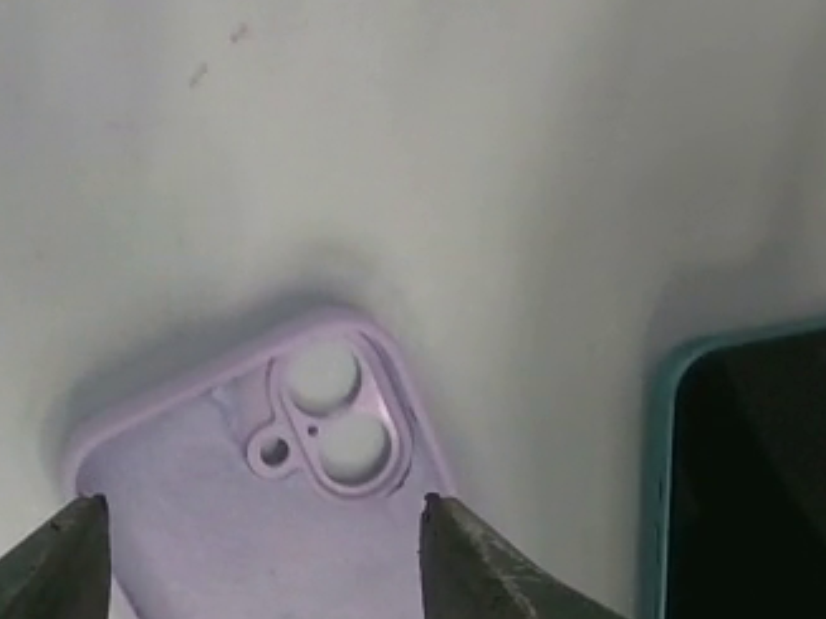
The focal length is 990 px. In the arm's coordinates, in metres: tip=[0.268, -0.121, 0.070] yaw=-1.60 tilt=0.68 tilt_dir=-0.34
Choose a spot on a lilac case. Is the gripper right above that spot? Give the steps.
Lilac case: pixel (263, 567)
Going straight down, the gripper lands at: (194, 410)
Error right in the image ≈ 0.015 m
Error up in the image ≈ -0.038 m
Image right, in the arm's axes = (cos(yaw), sin(yaw)) = (cos(-1.60), sin(-1.60)) = (-0.029, -1.000)
Image up, in the arm's axes = (-sin(yaw), cos(yaw)) = (1.000, -0.029)
Move = error right * image right + error up * image up = 0.015 * (-0.029, -1.000) + (-0.038) * (1.000, -0.029) = (-0.038, -0.014) m
New position = tip + move = (0.268, -0.121) + (-0.038, -0.014) = (0.230, -0.135) m
Length of the move = sqrt((-0.038)^2 + (-0.014)^2) = 0.040 m
Lined up (within 0.02 m)? 0.040 >= 0.02, so no
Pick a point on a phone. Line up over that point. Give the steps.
Phone: pixel (776, 423)
Going straight down, the gripper lands at: (194, 410)
Error right in the image ≈ 0.138 m
Error up in the image ≈ -0.011 m
Image right, in the arm's axes = (cos(yaw), sin(yaw)) = (cos(-1.60), sin(-1.60)) = (-0.029, -1.000)
Image up, in the arm's axes = (-sin(yaw), cos(yaw)) = (1.000, -0.029)
Move = error right * image right + error up * image up = 0.138 * (-0.029, -1.000) + (-0.011) * (1.000, -0.029) = (-0.015, -0.138) m
New position = tip + move = (0.268, -0.121) + (-0.015, -0.138) = (0.253, -0.259) m
Length of the move = sqrt((-0.015)^2 + (-0.138)^2) = 0.139 m
Lined up already (within 0.02 m)? 0.139 >= 0.02, so no
